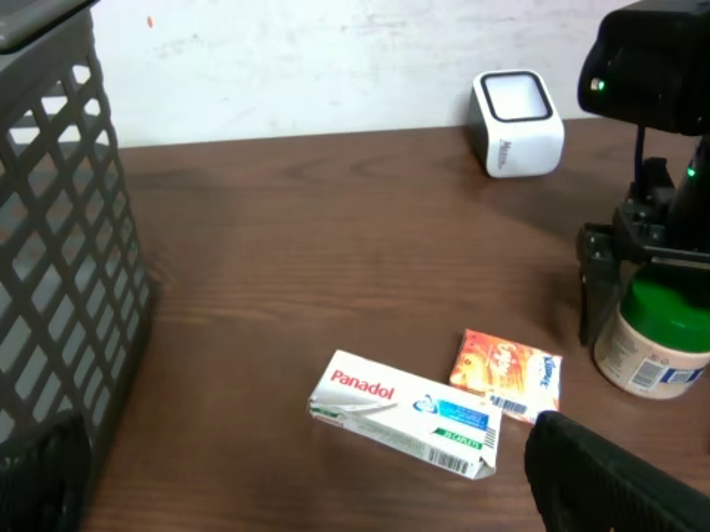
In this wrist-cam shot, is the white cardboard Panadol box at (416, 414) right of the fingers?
yes
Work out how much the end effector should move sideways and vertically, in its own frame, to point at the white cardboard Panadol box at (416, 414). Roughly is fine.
right by 8cm, then down by 17cm
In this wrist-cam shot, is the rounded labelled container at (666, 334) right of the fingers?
yes
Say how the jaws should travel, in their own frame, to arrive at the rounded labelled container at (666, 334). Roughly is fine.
right by 23cm, then down by 10cm, then forward by 19cm
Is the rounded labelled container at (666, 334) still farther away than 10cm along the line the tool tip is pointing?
yes
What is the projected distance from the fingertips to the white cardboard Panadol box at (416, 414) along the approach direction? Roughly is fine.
18cm
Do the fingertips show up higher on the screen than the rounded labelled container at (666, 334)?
no
